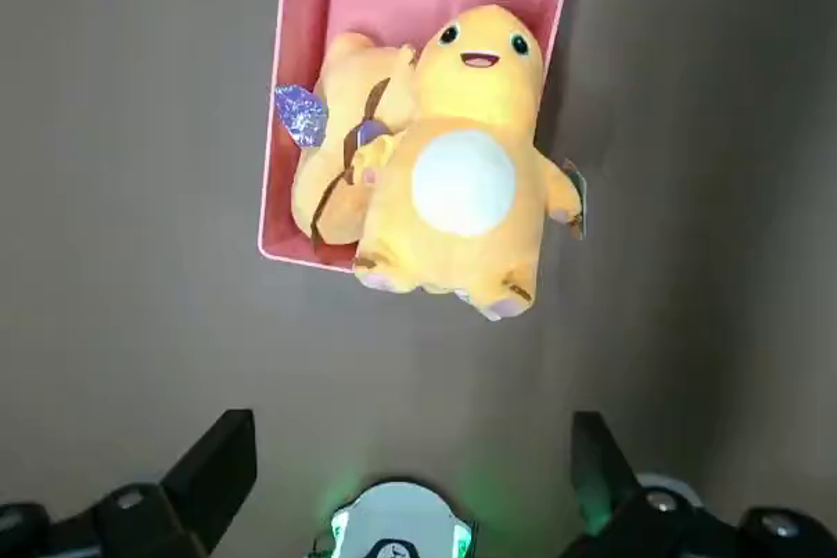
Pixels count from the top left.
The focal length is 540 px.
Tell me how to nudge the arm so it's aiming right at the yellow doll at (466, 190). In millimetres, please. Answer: 19 millimetres right and 61 millimetres up
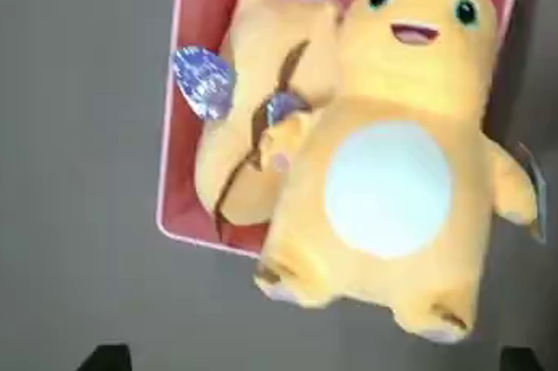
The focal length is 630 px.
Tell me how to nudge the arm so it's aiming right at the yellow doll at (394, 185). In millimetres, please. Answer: 29 millimetres right and 6 millimetres up
